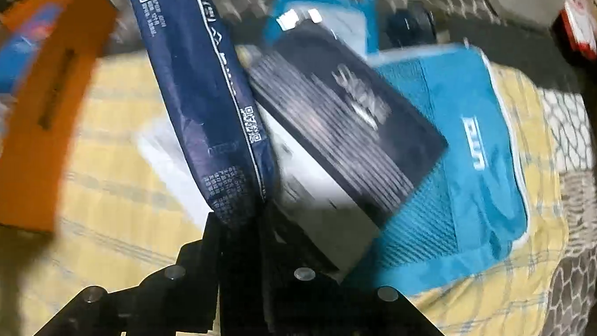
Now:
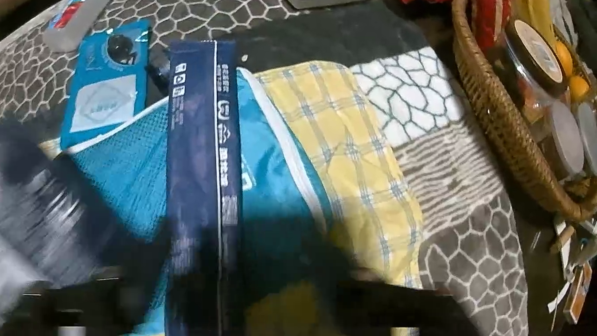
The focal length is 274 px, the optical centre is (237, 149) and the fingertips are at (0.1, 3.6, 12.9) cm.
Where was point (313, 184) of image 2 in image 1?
[523, 182]
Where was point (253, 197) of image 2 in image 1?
[487, 176]
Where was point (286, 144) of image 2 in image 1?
[512, 138]
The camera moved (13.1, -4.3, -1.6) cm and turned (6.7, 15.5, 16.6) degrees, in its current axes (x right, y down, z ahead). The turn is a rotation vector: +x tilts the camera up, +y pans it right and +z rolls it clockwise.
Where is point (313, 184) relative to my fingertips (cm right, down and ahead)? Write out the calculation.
In image 1: (523, 182)
Lens distortion: too large to triangulate
Depth: about 19.4 cm
Right of the camera: about 5.6 cm
Down from the camera: about 2.6 cm
From the fingertips = (right, down, depth) - fingertips = (5.6, 2.6, 19.4) - (0.1, 3.6, 12.9) = (5.5, -1.0, 6.5) cm
Is that point where the fingertips would close? no
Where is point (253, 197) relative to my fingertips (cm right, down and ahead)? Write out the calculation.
In image 1: (487, 176)
Lens distortion: too large to triangulate
Depth: about 19.8 cm
Right of the camera = (x - centre x) * depth / focal length = (253 - 237) * 19.8 / 274 = 1.2 cm
Down from the camera = (y - centre y) * depth / focal length = (197 - 149) * 19.8 / 274 = 3.5 cm
From the fingertips = (right, down, depth) - fingertips = (1.2, 3.5, 19.8) - (0.1, 3.6, 12.9) = (1.1, -0.1, 6.9) cm
Is that point where the fingertips would close? no
